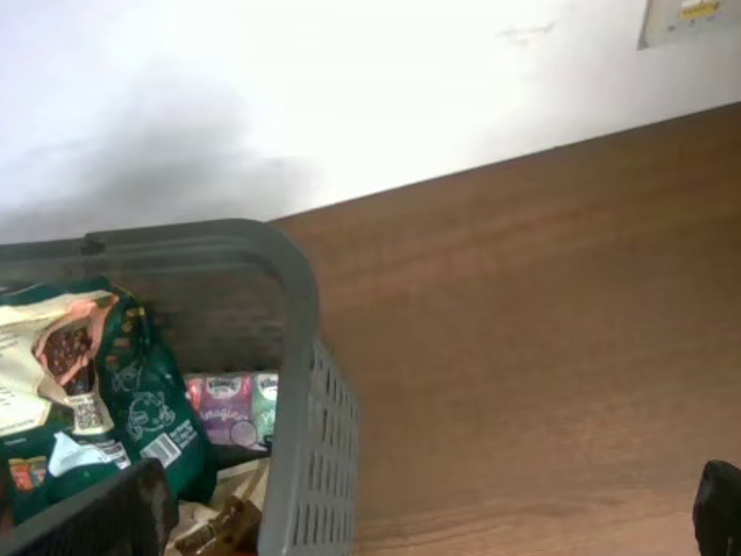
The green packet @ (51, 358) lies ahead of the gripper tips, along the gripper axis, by 28.3 cm.
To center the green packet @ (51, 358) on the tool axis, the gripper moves 30.5 cm left and 14.9 cm down.
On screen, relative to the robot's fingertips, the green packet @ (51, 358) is higher.
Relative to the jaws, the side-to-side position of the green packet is 30.5 cm left.
